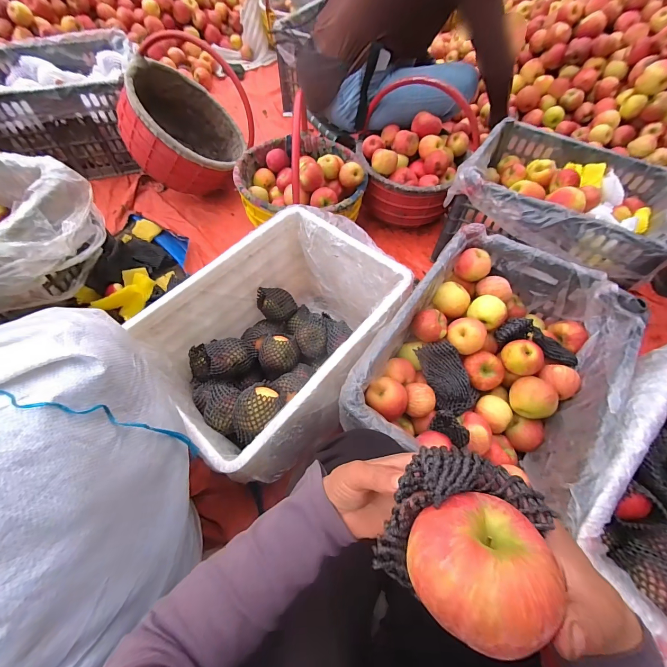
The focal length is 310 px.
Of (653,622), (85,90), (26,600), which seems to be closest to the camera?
(26,600)

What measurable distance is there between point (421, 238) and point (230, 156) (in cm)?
77.9

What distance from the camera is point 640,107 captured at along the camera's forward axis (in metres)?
1.073

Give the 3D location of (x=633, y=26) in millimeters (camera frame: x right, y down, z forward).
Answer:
(1107, -1132, 1160)

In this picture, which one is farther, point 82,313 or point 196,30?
point 196,30

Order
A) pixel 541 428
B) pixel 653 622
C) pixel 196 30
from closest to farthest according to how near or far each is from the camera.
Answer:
1. pixel 653 622
2. pixel 541 428
3. pixel 196 30

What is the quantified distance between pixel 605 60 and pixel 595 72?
4.8 centimetres

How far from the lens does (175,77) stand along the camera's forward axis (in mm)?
1078

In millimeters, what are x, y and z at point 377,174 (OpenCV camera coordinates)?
(134, -480, 952)

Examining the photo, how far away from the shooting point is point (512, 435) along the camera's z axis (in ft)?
1.996

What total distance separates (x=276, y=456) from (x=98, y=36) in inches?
64.70

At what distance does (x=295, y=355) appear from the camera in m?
0.698

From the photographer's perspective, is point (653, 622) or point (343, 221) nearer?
point (653, 622)

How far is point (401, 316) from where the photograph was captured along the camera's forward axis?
56.6 cm

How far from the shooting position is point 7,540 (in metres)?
0.247

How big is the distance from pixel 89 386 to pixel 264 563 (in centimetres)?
23.2

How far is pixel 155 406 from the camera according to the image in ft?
1.253

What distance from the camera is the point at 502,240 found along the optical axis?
663 mm

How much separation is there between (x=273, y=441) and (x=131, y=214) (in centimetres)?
106.4

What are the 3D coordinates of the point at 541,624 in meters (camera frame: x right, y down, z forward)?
(0.092, 0.129, 0.140)

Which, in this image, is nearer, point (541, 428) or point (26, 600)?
point (26, 600)

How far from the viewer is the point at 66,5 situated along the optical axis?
147.5 cm

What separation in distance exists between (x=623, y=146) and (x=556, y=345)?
1002 millimetres
